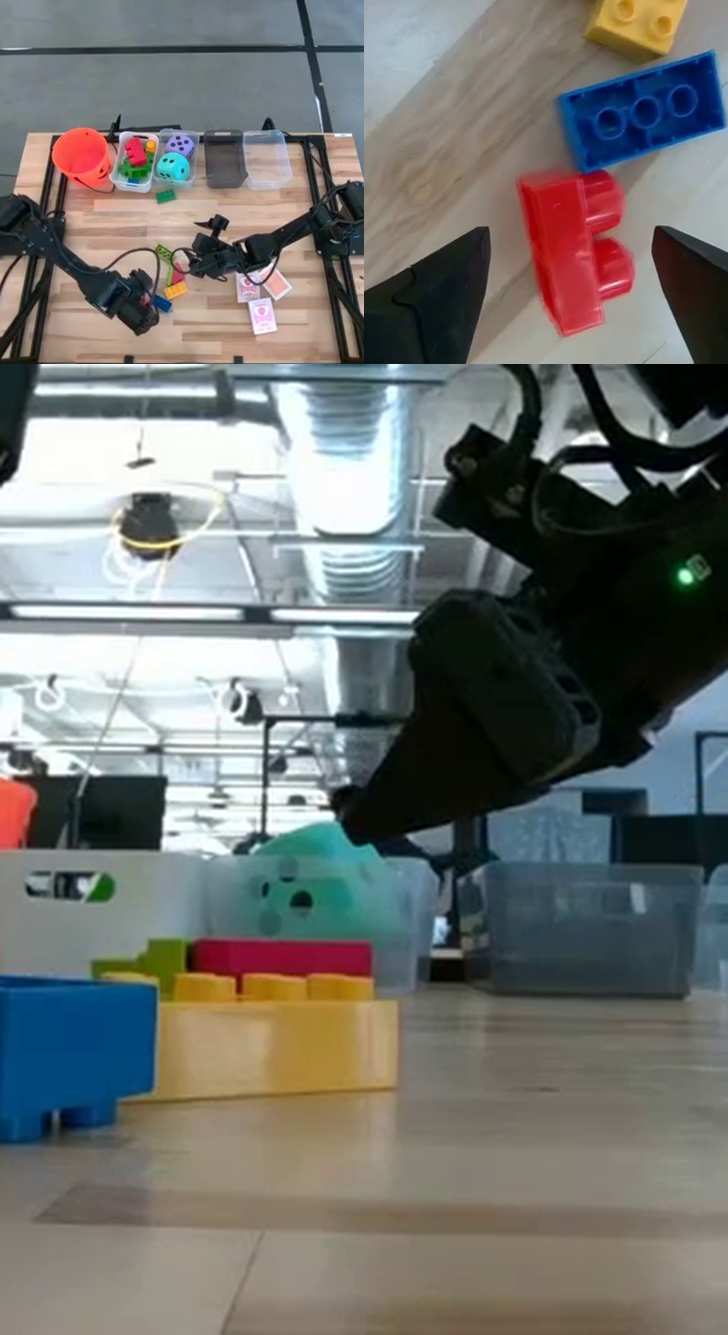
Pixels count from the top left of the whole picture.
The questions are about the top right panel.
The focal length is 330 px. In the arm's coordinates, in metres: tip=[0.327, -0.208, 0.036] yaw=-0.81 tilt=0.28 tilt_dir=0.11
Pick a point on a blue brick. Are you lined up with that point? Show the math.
Blue brick: at (646, 106)
Where the gripper would land: (567, 230)
Gap right in the picture ≈ 0.035 m
Gap up in the picture ≈ 0.048 m
Picture right, in the arm's axes = (cos(yaw), sin(yaw)) = (cos(-0.81), sin(-0.81)) = (0.689, -0.724)
Picture up, in the arm's axes = (-sin(yaw), cos(yaw)) = (0.724, 0.689)
Move = gap right · picture right + gap up · picture up = 0.035 · (0.689, -0.724) + 0.048 · (0.724, 0.689) = (0.059, 0.008) m
Goal = tip + move = (0.327, -0.208) + (0.059, 0.008) = (0.386, -0.200) m
Distance to move = √(0.059² + 0.008²) = 0.060 m
Lined up (within 0.02 m)? 0.060 ≥ 0.02, so no
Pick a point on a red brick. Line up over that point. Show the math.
Red brick: at (577, 248)
Where the gripper would land: (567, 230)
Gap right in the picture ≈ 0.004 m
Gap up in the picture ≈ -0.007 m
Picture right, in the arm's axes = (cos(yaw), sin(yaw)) = (cos(-0.81), sin(-0.81)) = (0.689, -0.724)
Picture up, in the arm's axes = (-sin(yaw), cos(yaw)) = (0.724, 0.689)
Move = gap right · picture right + gap up · picture up = 0.004 · (0.689, -0.724) + (-0.007) · (0.724, 0.689) = (-0.002, -0.008) m
Goal = tip + move = (0.327, -0.208) + (-0.002, -0.008) = (0.325, -0.216) m
Distance to move = √((-0.002)² + (-0.008)²) = 0.008 m
Already lined up (within 0.02 m)? 0.008 < 0.02, so yes
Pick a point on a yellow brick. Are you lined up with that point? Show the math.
Yellow brick: at (636, 23)
Where the gripper would land: (567, 230)
Gap right in the picture ≈ 0.028 m
Gap up in the picture ≈ 0.078 m
Picture right, in the arm's axes = (cos(yaw), sin(yaw)) = (cos(-0.81), sin(-0.81)) = (0.689, -0.724)
Picture up, in the arm's axes = (-sin(yaw), cos(yaw)) = (0.724, 0.689)
Move = gap right · picture right + gap up · picture up = 0.028 · (0.689, -0.724) + 0.078 · (0.724, 0.689) = (0.076, 0.033) m
Goal = tip + move = (0.327, -0.208) + (0.076, 0.033) = (0.403, -0.175) m
Distance to move = √(0.076² + 0.033²) = 0.083 m
Lined up (within 0.02 m)? 0.083 ≥ 0.02, so no
